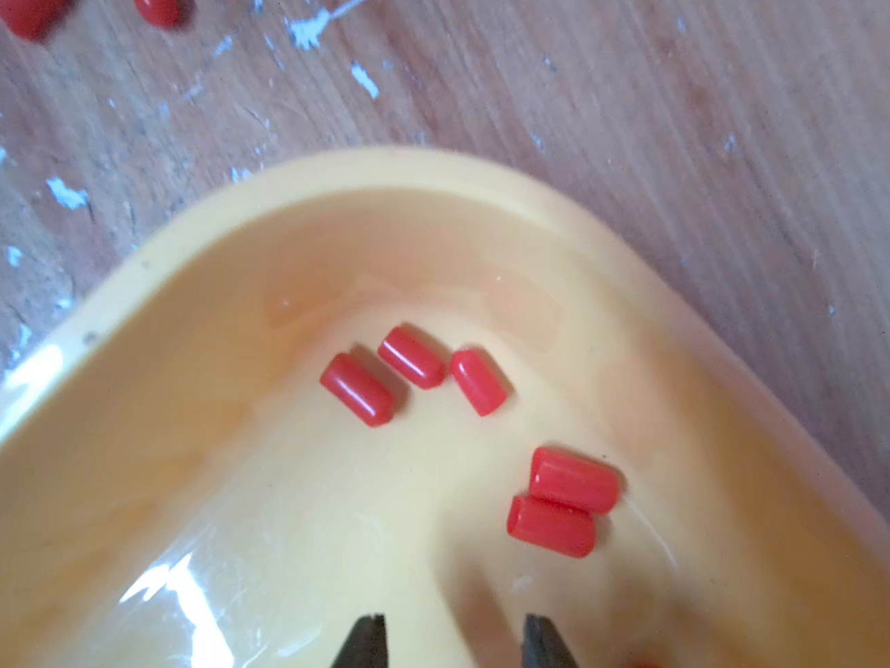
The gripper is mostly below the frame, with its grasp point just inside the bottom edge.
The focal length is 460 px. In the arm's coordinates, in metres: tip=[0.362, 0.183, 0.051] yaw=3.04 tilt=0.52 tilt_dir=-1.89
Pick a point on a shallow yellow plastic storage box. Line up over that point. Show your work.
Shallow yellow plastic storage box: pixel (93, 604)
Going straight down, the gripper lands at: (455, 589)
Gap right in the picture ≈ -0.094 m
Gap up in the picture ≈ -0.002 m
Picture right, in the arm's axes = (cos(yaw), sin(yaw)) = (cos(3.04), sin(3.04)) = (-0.995, 0.101)
Picture up, in the arm's axes = (-sin(yaw), cos(yaw)) = (-0.101, -0.995)
Move = gap right × picture right + gap up × picture up = -0.094 × (-0.995, 0.101) + (-0.002) × (-0.101, -0.995) = (0.094, -0.008) m
Target = tip + move = (0.362, 0.183) + (0.094, -0.008) = (0.456, 0.175) m
Length of the move = √(0.094² + (-0.008)²) = 0.094 m
Lined up before the move (within 0.02 m)? 0.094 ≥ 0.02, so no
